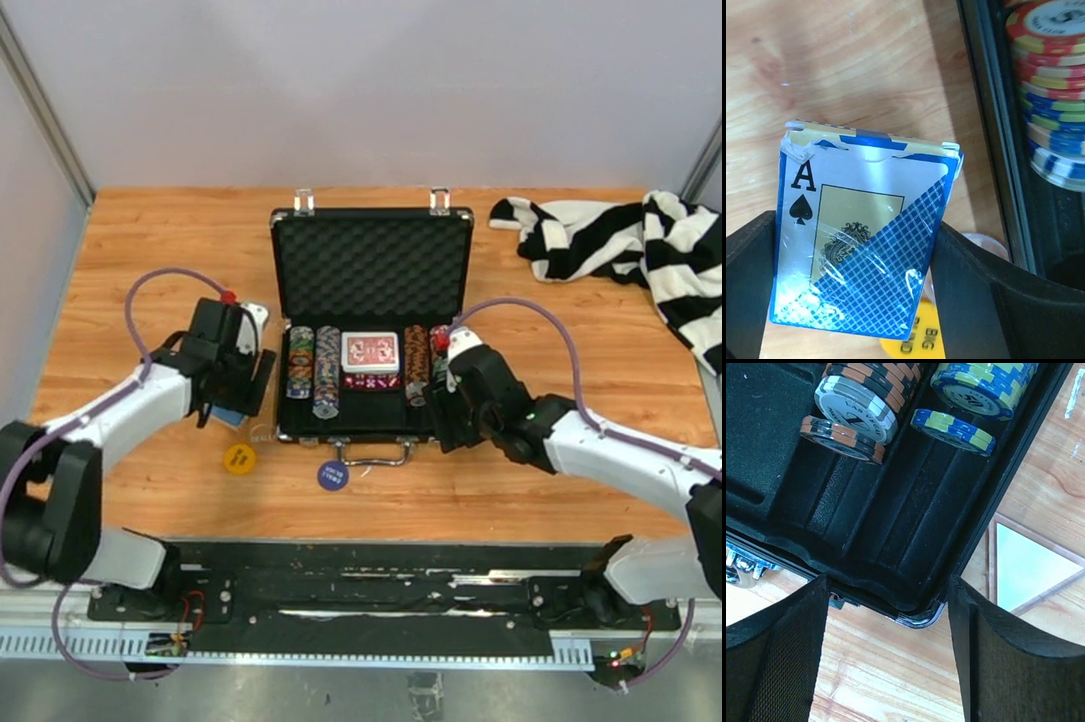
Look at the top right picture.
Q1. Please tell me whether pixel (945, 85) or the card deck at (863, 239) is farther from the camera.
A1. Pixel (945, 85), I'd say.

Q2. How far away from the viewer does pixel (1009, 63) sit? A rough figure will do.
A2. Pixel (1009, 63) sits about 13 cm away.

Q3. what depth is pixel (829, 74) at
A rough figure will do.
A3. Close to 15 cm.

